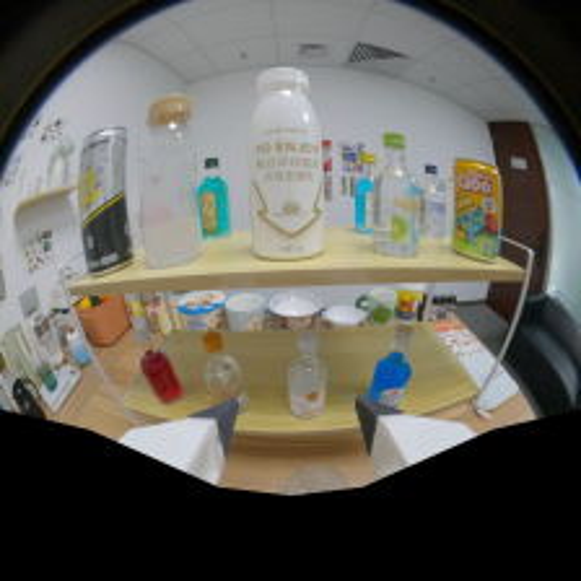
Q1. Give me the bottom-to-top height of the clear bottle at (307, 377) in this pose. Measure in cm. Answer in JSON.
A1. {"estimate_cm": 9.9}

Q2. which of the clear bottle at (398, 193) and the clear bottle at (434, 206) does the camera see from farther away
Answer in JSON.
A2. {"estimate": "clear bottle at (434, 206)"}

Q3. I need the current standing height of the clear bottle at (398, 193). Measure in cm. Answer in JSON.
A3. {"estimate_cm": 26.1}

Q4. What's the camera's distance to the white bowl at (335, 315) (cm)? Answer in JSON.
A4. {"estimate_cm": 66.6}

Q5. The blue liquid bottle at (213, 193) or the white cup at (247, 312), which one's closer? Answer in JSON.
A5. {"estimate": "blue liquid bottle"}

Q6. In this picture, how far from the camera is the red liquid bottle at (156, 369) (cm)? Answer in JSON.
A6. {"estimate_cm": 20.6}

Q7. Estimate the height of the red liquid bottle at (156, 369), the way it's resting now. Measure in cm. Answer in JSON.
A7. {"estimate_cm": 6.9}

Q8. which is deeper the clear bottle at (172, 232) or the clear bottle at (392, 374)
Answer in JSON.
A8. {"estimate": "clear bottle at (392, 374)"}

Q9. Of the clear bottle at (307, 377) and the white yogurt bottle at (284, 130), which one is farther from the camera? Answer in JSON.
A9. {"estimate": "clear bottle"}

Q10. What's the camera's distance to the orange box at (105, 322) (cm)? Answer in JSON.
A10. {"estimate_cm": 53.0}

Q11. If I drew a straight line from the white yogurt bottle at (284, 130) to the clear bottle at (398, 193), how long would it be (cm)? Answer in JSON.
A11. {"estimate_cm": 8.6}

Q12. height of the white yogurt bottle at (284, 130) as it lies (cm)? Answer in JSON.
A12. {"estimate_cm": 28.3}

